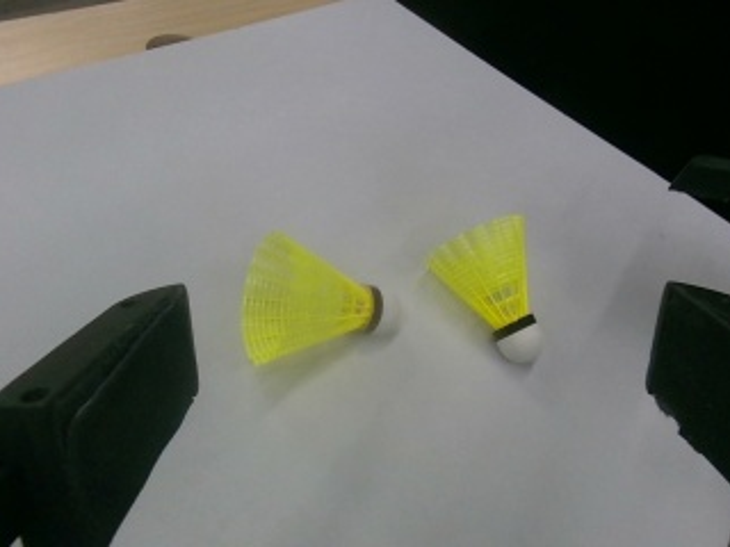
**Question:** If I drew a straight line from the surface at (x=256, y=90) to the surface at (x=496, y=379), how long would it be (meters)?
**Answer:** Approx. 0.28 meters

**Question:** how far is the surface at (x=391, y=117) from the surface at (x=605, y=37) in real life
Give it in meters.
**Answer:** Approx. 0.49 meters

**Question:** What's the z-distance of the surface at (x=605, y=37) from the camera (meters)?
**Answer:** Approx. 0.70 meters

